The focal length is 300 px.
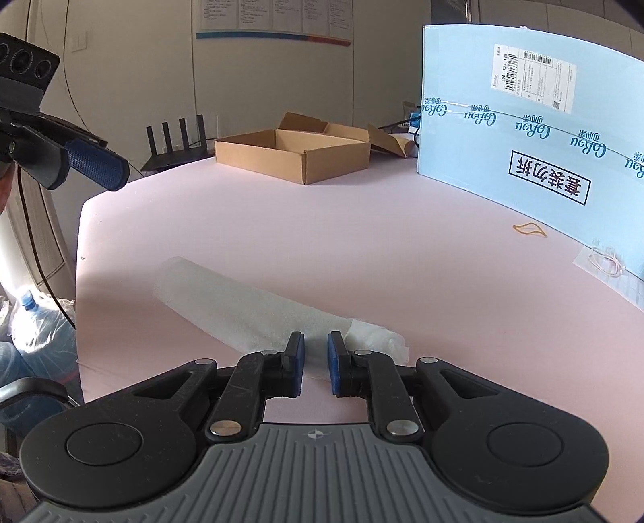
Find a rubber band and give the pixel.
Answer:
[529, 229]

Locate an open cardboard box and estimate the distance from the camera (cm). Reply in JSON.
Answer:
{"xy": [294, 157], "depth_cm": 41.3}

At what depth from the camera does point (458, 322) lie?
0.607 ft

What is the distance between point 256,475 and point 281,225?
11.17 inches

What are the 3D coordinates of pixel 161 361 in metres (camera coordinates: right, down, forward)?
(-0.092, 0.056, 0.160)

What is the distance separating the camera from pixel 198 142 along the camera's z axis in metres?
1.323

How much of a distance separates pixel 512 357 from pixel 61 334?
106.5cm

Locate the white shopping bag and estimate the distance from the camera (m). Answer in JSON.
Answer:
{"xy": [242, 310], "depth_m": 0.187}

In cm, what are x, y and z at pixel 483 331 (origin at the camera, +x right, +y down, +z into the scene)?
(11.5, 4.2, 17.6)

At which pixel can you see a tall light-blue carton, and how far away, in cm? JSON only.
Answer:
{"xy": [543, 141], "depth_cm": 28.9}

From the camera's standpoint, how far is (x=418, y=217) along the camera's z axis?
33.1 centimetres

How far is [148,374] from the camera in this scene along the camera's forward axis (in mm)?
151

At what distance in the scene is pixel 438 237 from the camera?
0.289m

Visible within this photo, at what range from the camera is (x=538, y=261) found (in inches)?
9.78

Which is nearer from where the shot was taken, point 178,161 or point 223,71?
point 178,161

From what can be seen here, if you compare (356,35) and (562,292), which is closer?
(562,292)

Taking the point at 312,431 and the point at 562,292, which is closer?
the point at 312,431

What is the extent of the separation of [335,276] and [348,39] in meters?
2.238

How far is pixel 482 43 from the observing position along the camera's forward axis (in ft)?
0.949

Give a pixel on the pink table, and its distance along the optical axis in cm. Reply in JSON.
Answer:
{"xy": [362, 250], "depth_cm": 26.8}

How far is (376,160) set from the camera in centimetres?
57.6

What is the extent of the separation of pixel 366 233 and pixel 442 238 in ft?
0.262
